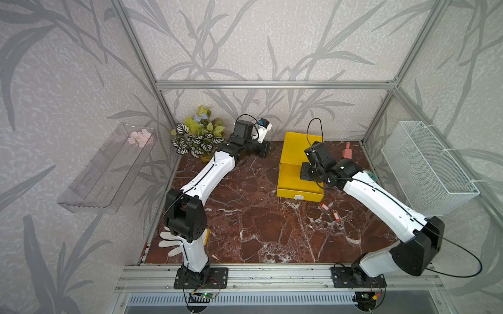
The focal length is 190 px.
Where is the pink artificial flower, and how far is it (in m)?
(141, 138), 0.782 m
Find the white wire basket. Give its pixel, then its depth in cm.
(446, 188), 58.9 cm
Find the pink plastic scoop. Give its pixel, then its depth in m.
(347, 153), 1.151 m
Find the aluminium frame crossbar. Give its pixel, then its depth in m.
(160, 85), 0.952 m
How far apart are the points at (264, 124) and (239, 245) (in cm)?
52.6
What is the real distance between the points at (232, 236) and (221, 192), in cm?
23.6
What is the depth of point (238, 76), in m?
0.949
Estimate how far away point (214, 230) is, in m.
0.872
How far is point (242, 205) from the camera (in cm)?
95.3
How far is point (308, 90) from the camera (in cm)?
101.6
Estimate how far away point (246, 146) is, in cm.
70.4
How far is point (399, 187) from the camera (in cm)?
79.2
